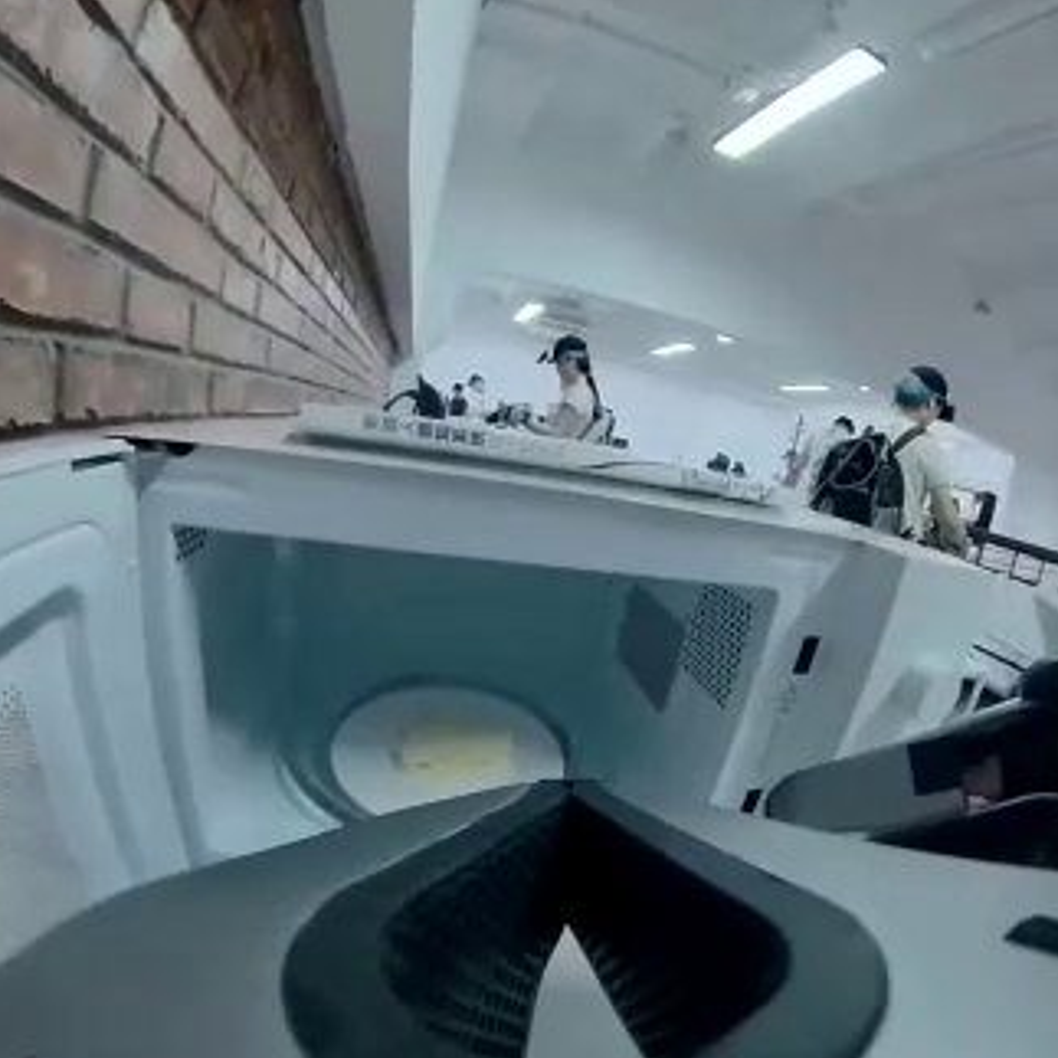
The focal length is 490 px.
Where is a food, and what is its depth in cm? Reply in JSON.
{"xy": [447, 748], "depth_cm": 31.7}
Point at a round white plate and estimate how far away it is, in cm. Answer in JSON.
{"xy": [358, 755], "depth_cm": 29.2}
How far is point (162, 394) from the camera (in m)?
0.338
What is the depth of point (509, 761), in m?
0.318
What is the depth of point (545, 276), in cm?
317.1
